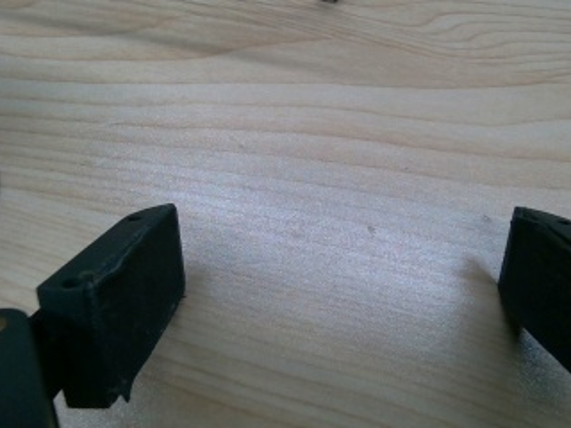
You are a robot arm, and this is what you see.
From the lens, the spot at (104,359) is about 63 millimeters away.
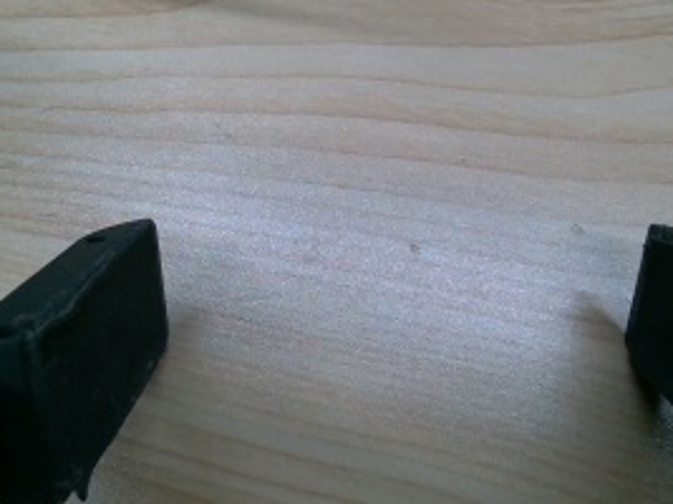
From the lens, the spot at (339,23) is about 133 millimeters away.
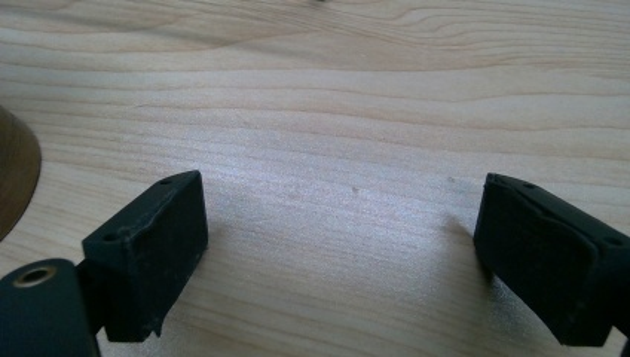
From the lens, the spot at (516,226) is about 75 millimeters away.
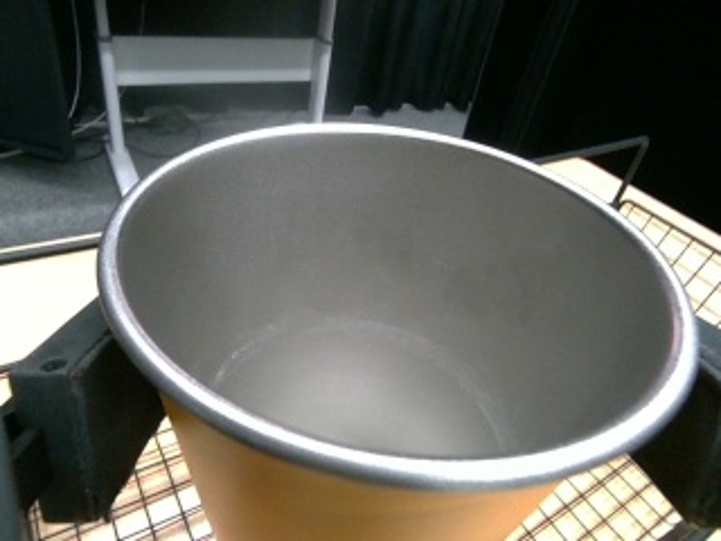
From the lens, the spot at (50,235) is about 1240 millimeters away.
